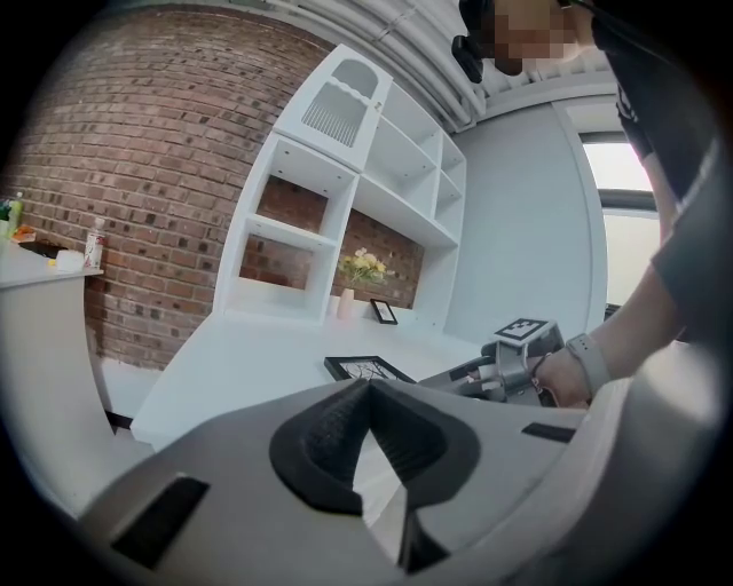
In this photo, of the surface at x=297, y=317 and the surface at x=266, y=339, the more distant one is the surface at x=297, y=317.
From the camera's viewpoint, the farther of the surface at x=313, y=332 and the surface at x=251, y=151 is the surface at x=251, y=151.
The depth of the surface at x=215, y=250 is 20.9 in.
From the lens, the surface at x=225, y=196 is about 20.2 in away.
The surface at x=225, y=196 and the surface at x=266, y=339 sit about 24.7 in from each other.
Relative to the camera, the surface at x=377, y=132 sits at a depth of 23.2 in.
